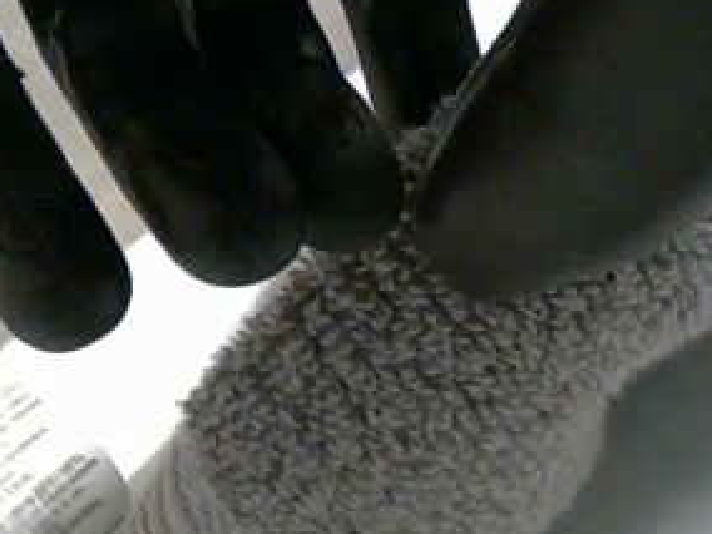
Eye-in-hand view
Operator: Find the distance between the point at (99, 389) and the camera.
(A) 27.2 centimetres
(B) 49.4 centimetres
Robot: B
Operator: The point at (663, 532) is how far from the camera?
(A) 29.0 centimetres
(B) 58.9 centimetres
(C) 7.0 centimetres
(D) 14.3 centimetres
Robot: A
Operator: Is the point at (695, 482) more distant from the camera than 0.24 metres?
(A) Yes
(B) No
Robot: A
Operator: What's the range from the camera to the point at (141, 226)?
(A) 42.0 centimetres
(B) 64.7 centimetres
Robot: B
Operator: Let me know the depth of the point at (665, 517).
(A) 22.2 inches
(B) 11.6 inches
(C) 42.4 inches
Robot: B
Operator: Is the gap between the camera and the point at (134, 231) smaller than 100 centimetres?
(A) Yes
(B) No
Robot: A
